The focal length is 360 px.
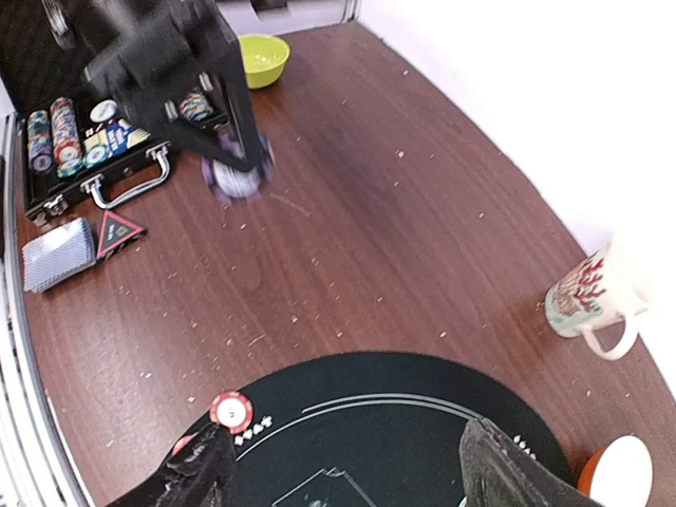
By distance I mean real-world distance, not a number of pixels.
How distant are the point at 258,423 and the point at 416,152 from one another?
398 millimetres

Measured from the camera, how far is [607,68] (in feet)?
1.069

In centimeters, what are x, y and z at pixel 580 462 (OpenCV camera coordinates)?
(28.8, 25.6, 31.6)

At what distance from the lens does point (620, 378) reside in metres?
0.373

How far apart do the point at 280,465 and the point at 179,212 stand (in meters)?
0.295

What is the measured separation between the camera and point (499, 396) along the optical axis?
0.344 meters

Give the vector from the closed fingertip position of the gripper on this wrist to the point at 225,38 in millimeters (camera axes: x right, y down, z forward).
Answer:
(-56, -152, 48)

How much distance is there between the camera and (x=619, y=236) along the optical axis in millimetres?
309

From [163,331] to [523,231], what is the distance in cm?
46.5

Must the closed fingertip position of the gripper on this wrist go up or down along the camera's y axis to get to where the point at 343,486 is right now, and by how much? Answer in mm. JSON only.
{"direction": "down", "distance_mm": 164}

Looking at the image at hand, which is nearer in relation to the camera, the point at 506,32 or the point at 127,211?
the point at 127,211

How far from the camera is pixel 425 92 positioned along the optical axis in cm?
56.5

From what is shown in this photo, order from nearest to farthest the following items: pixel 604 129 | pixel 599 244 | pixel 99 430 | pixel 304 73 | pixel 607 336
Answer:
pixel 99 430 < pixel 604 129 < pixel 607 336 < pixel 599 244 < pixel 304 73

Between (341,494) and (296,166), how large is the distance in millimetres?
377

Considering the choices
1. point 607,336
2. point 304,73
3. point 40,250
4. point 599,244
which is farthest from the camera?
point 304,73

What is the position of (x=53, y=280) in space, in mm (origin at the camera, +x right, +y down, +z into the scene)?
(-317, 33, 304)

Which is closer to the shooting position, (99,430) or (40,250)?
(99,430)

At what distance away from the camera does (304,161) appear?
17.77 inches

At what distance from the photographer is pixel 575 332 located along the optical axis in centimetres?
36.8

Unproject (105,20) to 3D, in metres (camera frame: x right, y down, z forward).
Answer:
(-0.111, -0.107, 0.118)

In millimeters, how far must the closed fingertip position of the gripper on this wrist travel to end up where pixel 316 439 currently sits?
244

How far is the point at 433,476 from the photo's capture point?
0.297 meters

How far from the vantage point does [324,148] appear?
18.38 inches

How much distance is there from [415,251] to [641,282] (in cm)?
27.6

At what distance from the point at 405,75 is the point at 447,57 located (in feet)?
0.273

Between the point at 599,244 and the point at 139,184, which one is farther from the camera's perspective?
the point at 599,244

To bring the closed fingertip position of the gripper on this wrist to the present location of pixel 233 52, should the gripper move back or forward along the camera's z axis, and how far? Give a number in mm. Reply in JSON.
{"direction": "forward", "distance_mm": 54}
